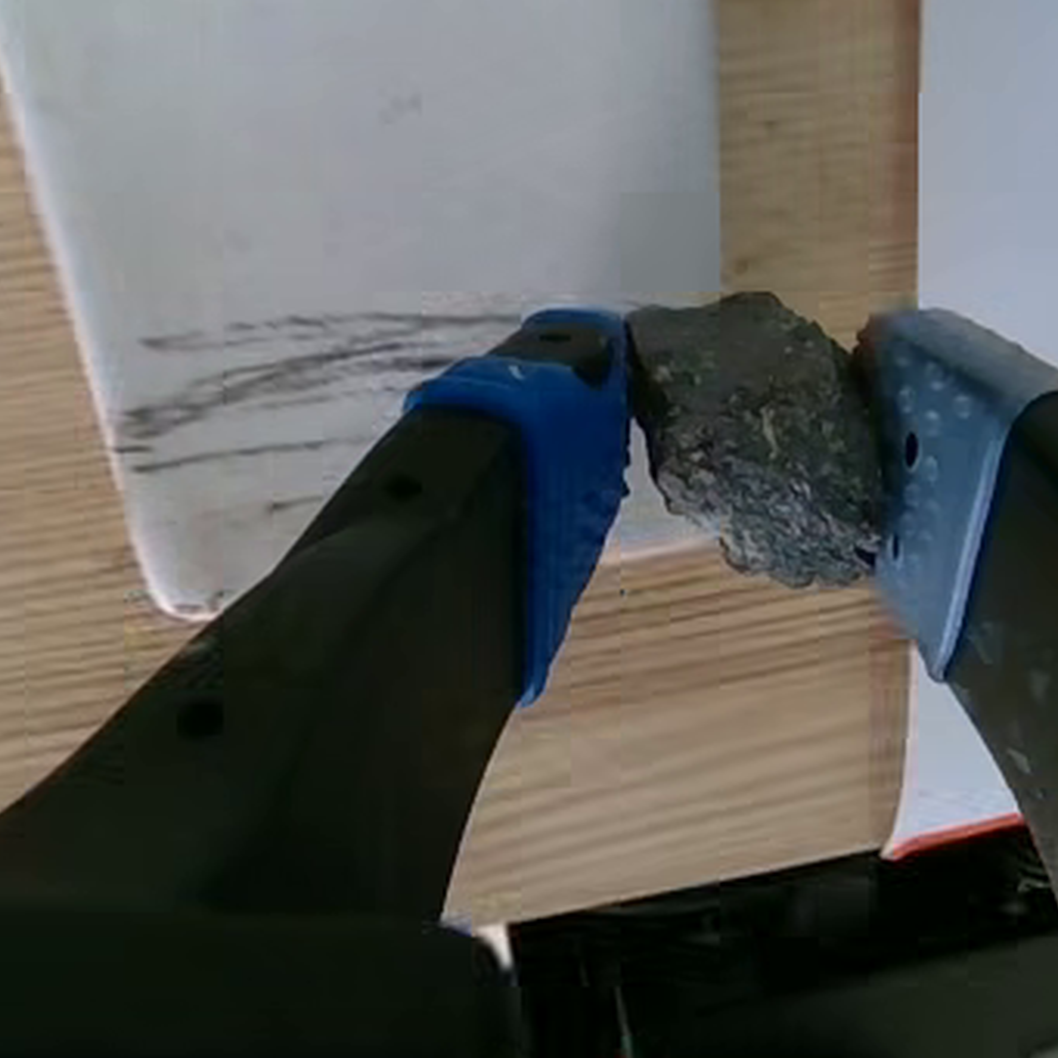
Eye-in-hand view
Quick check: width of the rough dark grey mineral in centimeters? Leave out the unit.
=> 2.3
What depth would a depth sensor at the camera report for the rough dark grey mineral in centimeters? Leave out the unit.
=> 12.2
